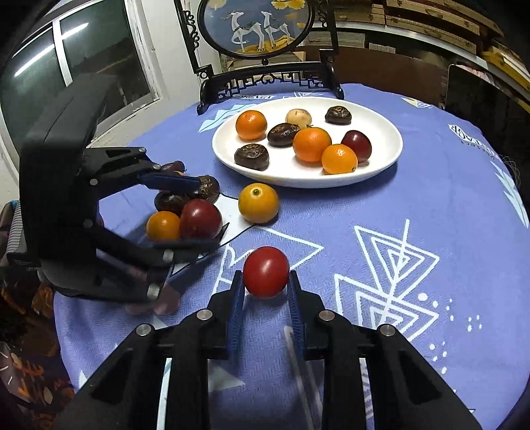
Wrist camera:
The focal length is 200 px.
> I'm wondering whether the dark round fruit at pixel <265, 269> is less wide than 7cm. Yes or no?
yes
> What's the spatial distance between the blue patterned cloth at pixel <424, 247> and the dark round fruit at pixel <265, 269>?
14.3cm
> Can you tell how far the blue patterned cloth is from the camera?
14.0cm
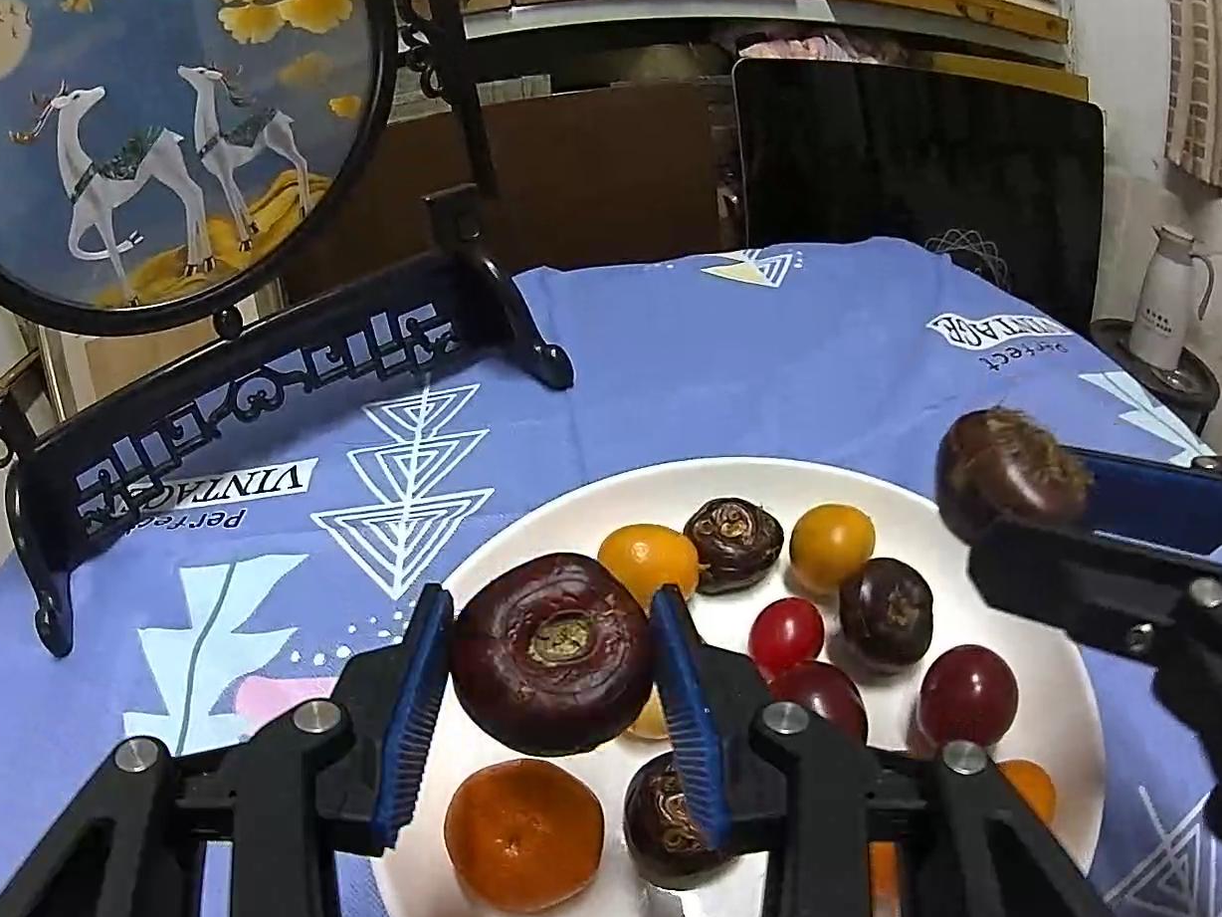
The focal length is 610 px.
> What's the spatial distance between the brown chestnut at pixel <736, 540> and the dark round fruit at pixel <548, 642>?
15.1cm
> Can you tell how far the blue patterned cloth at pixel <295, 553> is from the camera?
31.0cm
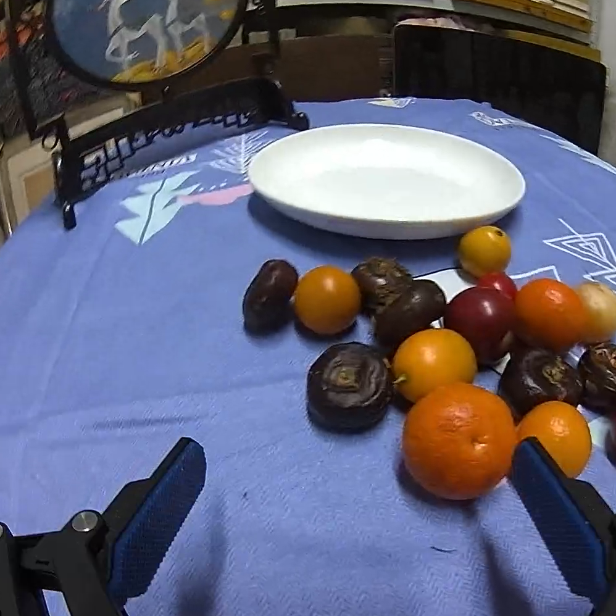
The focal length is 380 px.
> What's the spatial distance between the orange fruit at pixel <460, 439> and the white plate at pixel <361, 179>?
30.1cm
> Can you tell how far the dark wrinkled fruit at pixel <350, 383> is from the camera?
16.5cm
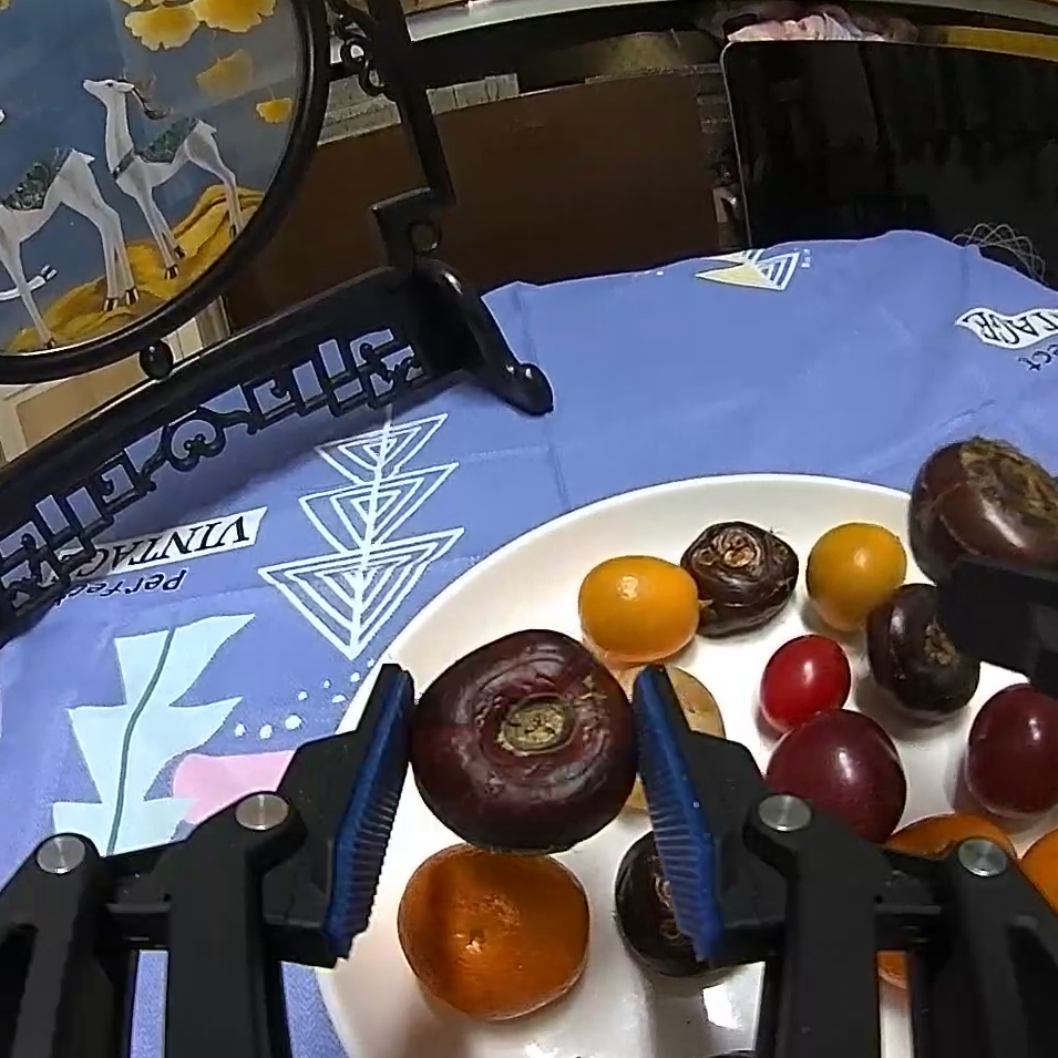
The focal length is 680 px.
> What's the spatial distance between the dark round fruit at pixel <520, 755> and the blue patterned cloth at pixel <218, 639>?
23.3cm
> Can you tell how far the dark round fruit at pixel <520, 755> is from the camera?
10.8cm
